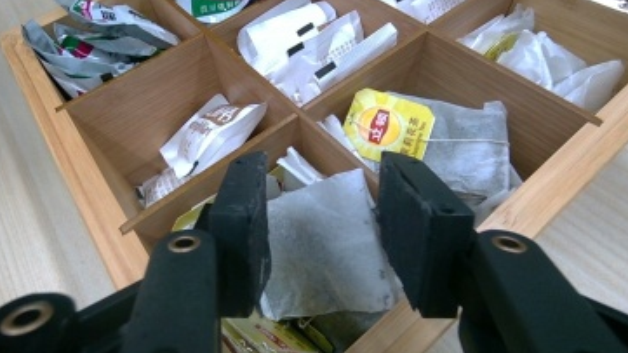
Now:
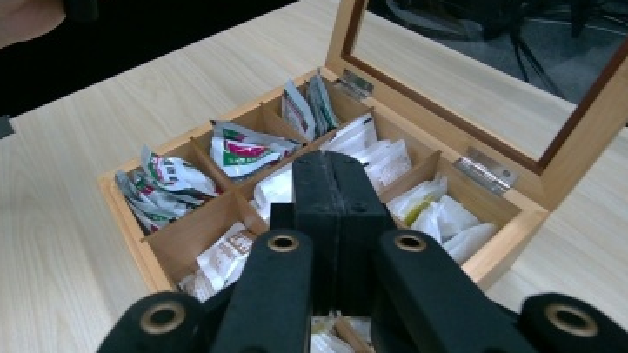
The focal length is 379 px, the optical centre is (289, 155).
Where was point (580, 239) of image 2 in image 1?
out of view
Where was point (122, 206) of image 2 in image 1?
[32, 67]
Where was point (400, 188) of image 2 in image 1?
[467, 25]
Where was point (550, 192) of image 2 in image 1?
out of view
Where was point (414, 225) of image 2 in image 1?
[496, 67]
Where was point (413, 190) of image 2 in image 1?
[484, 26]
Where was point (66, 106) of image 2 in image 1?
out of view
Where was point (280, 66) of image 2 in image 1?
out of view
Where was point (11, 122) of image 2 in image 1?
out of view
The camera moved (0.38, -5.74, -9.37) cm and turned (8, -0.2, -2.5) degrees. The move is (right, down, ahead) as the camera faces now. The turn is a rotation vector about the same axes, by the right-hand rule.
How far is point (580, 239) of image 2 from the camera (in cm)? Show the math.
Match in image 1: out of view, so can't triangulate
Estimated depth ≈ 30.6 cm
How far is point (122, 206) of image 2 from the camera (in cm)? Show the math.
Match in image 1: (32, 67)
Lens distortion: small
With the camera's turn undone = (32, 67) rotated by (-8, 0.2, 2.5) degrees = (43, 111)
Parallax in y = 111 - 206 = -95 px
Pixels from centre = 111 - 155 = -44 px
Depth = (focal length * move down - pixels from centre * move ahead) / parallax = (379 * (-5.74) - (-44) * (-9.37)) / (-95) = (-2175.46 - 412.28) / (-95) = -2587.74 / (-95) = 27.2 cm
